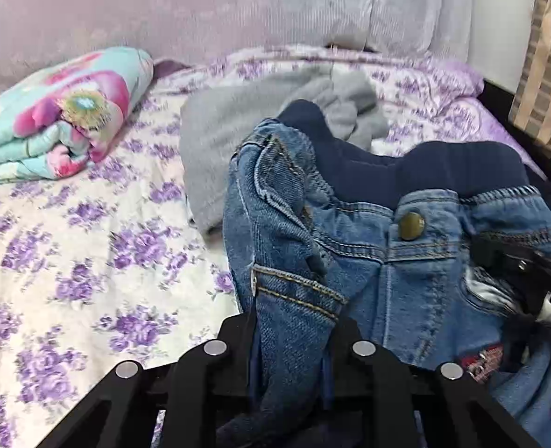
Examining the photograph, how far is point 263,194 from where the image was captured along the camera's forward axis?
109mm

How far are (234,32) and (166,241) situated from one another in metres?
0.610

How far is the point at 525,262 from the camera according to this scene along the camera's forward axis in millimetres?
117

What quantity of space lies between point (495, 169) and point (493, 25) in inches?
39.53

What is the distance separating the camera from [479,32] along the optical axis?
2.151 feet

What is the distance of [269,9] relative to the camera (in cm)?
58.4

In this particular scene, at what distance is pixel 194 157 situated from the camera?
281 mm

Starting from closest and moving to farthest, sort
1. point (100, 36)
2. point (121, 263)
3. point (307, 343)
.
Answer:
point (307, 343) < point (121, 263) < point (100, 36)

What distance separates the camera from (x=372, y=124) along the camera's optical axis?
1.047 feet

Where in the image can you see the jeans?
(384,244)

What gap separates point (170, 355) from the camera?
19.8 cm

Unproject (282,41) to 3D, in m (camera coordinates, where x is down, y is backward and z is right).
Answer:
(-0.476, -0.644, 0.013)

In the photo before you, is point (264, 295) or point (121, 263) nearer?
point (264, 295)

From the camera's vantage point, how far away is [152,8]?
0.522m

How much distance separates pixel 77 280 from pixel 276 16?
718 mm

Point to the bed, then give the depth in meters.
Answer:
(57, 272), 0.223 meters

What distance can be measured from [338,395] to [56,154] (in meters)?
0.460

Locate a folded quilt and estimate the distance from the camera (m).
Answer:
(52, 136), 0.318 m

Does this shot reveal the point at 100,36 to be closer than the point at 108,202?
No

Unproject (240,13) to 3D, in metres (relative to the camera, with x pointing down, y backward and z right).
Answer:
(-0.533, -0.585, -0.094)
